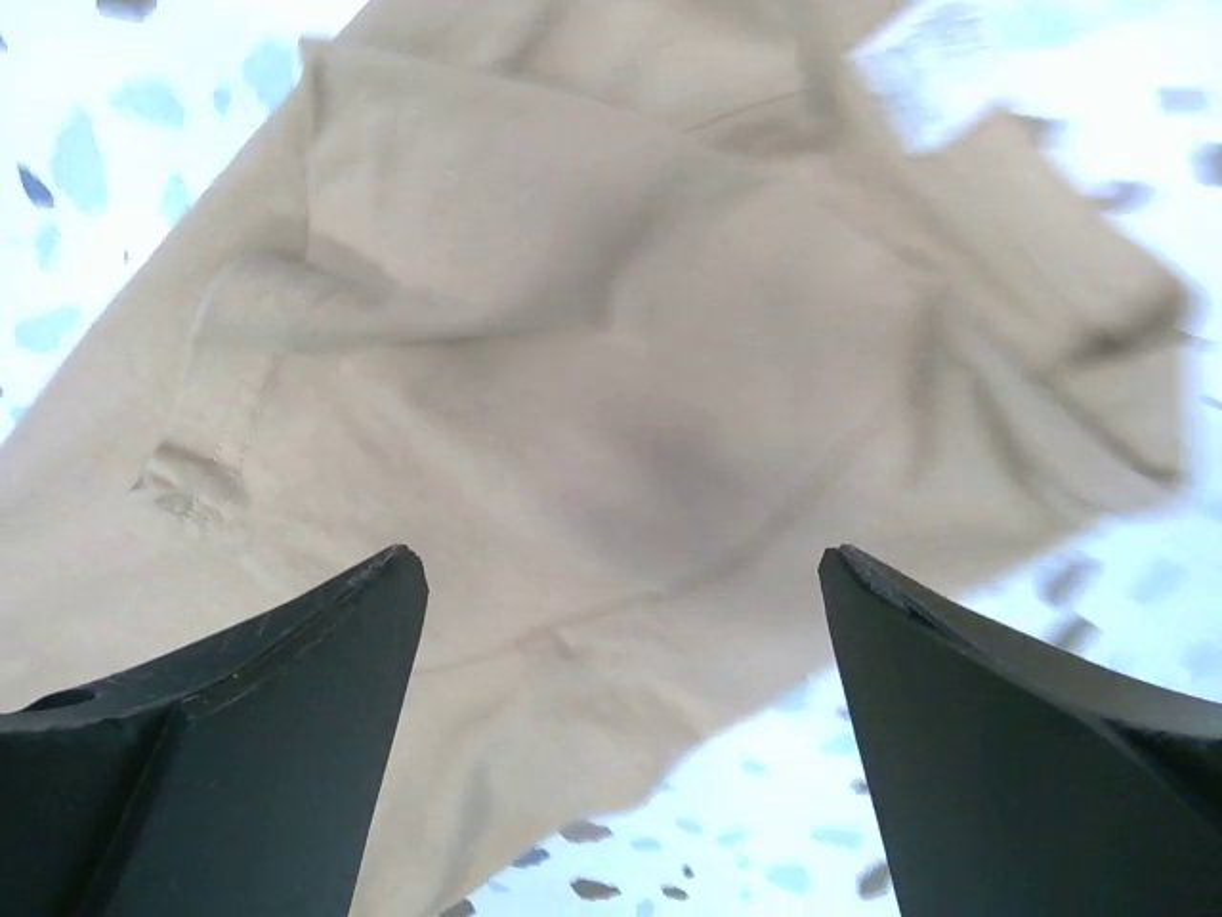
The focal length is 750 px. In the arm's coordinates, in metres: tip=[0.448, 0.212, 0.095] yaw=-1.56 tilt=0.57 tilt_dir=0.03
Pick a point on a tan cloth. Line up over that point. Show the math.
Tan cloth: at (583, 300)
Going straight down, the gripper lands at: (626, 451)
Offset right in the image ≈ -0.012 m
Offset up in the image ≈ 0.043 m
Image right, in the arm's axes = (cos(yaw), sin(yaw)) = (cos(-1.56), sin(-1.56)) = (0.011, -1.000)
Image up, in the arm's axes = (-sin(yaw), cos(yaw)) = (1.000, 0.011)
Move = offset right · image right + offset up · image up = -0.012 · (0.011, -1.000) + 0.043 · (1.000, 0.011) = (0.043, 0.012) m
Target = tip + move = (0.448, 0.212) + (0.043, 0.012) = (0.491, 0.224) m
Length of the move = √(0.043² + 0.012²) = 0.045 m
Lined up before moving (within 0.02 m)? 0.045 ≥ 0.02, so no
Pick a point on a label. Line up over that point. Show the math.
Label: at (930, 62)
Going straight down, the gripper lands at: (626, 451)
Offset right in the image ≈ 0.077 m
Offset up in the image ≈ 0.103 m
Image right, in the arm's axes = (cos(yaw), sin(yaw)) = (cos(-1.56), sin(-1.56)) = (0.011, -1.000)
Image up, in the arm's axes = (-sin(yaw), cos(yaw)) = (1.000, 0.011)
Move = offset right · image right + offset up · image up = 0.077 · (0.011, -1.000) + 0.103 · (1.000, 0.011) = (0.104, -0.076) m
Target = tip + move = (0.448, 0.212) + (0.104, -0.076) = (0.552, 0.136) m
Length of the move = √(0.104² + (-0.076)²) = 0.129 m
Lined up before moving (within 0.02 m)? 0.129 ≥ 0.02, so no
